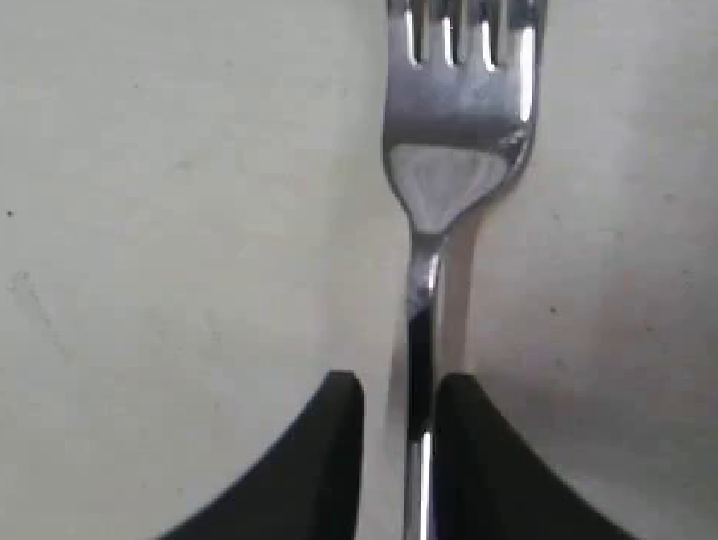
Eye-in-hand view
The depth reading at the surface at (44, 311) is 0.18 m.
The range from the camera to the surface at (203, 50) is 0.14 m.
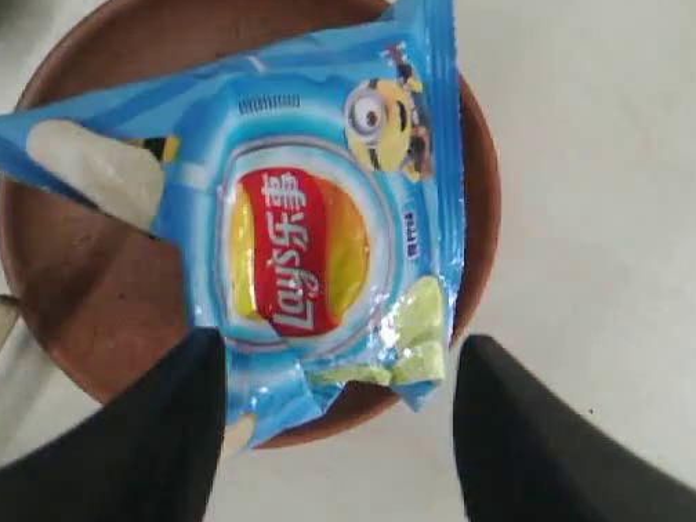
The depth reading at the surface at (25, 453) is 0.22 m.
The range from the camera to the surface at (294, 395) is 0.17 m.
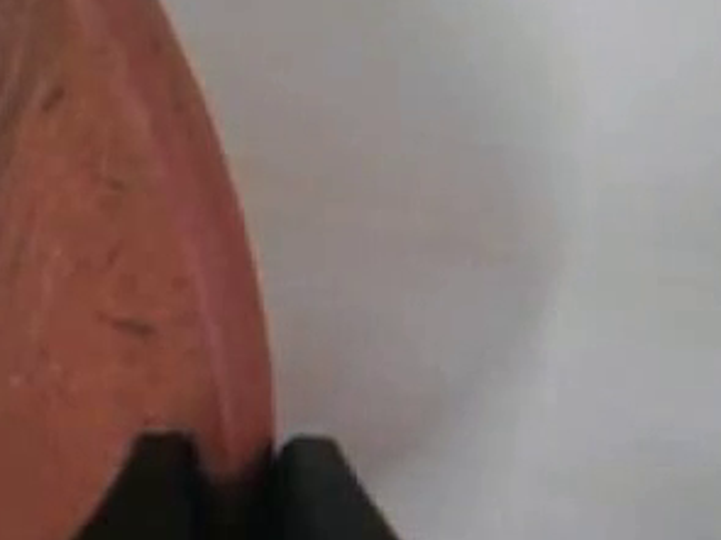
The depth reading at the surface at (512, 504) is 0.17 m.
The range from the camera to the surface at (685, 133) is 0.15 m.
